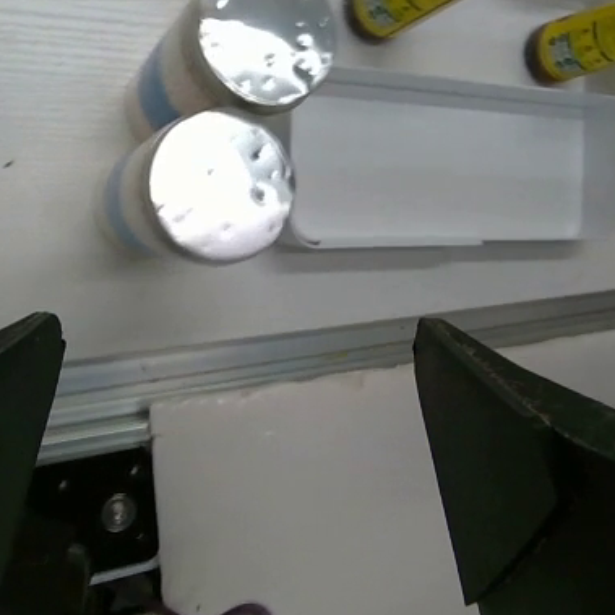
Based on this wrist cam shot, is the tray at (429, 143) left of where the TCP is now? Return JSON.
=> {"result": false}
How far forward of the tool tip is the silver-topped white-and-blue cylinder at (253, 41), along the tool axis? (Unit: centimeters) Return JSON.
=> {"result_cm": 12.8}
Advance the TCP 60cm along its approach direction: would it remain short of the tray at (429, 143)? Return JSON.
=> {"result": false}
